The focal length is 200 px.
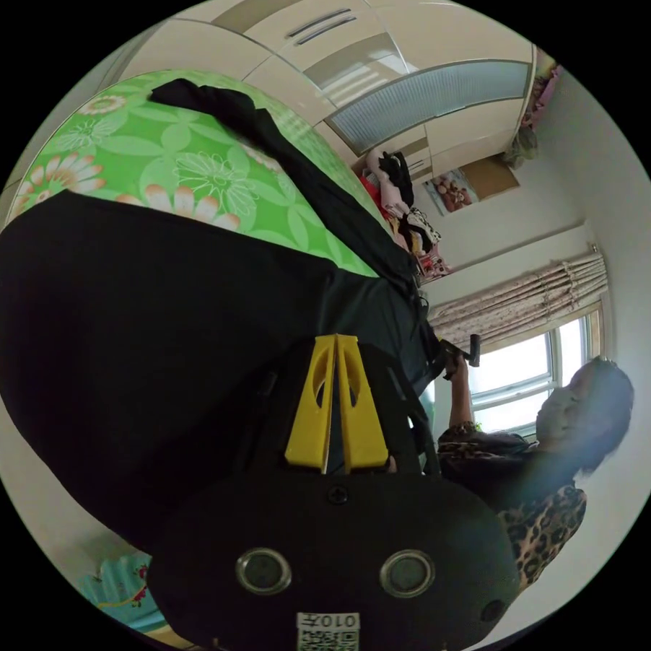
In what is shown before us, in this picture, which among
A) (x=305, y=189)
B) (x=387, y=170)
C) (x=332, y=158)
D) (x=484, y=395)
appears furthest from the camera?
(x=484, y=395)

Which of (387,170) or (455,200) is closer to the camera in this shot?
(387,170)

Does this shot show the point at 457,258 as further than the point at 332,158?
Yes

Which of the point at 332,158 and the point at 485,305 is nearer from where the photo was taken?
the point at 332,158

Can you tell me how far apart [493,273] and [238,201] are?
2767 mm

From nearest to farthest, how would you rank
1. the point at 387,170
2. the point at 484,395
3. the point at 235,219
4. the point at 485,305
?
the point at 235,219
the point at 387,170
the point at 485,305
the point at 484,395

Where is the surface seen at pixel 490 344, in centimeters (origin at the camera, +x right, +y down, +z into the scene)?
(204.2, 20.2, 200.7)

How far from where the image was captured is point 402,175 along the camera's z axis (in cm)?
122.2

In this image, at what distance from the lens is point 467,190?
187.0 cm

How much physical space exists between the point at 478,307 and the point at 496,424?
2.21 meters

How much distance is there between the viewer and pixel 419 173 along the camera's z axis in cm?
169.9

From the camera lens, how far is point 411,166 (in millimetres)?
1524

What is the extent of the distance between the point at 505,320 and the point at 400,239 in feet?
5.10

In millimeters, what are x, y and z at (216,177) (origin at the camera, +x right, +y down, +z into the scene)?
(-125, -172, 180)

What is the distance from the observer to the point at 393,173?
1.20 m

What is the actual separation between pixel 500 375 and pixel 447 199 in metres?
2.70

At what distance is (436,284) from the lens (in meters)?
2.32

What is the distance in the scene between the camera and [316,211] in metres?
0.33

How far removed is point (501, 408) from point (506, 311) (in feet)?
5.94

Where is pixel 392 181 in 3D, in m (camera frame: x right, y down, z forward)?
(0.480, -1.060, 1.231)

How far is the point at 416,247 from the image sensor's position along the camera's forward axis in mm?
1976

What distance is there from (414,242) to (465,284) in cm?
86.0

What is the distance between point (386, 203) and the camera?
1.32 meters
